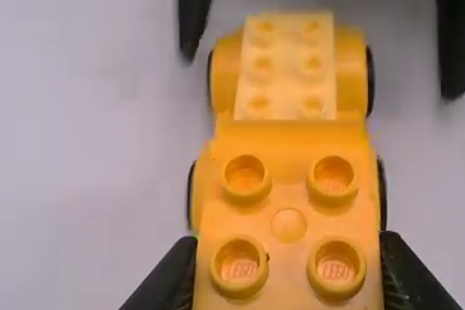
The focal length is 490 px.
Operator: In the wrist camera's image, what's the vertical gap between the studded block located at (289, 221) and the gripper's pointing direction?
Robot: 0.012 metres up in the wrist view.
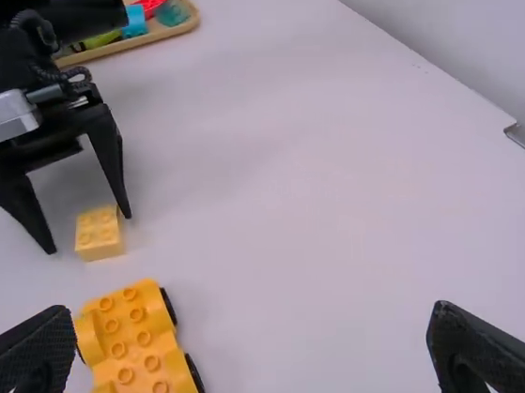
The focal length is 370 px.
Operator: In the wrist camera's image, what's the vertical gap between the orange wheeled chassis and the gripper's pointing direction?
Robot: 0.114 metres down in the wrist view.
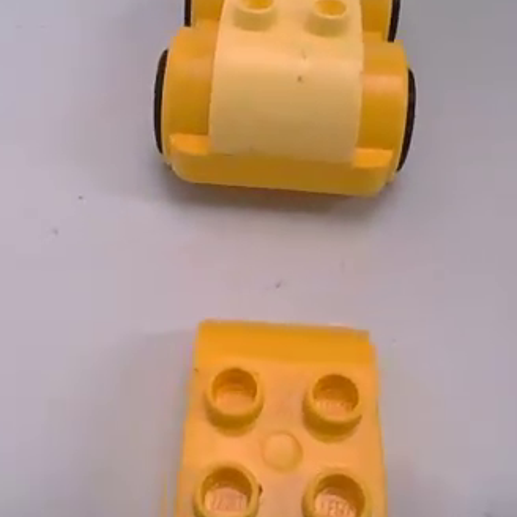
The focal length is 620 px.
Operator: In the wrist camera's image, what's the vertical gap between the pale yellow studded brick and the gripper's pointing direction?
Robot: 0.052 metres up in the wrist view.
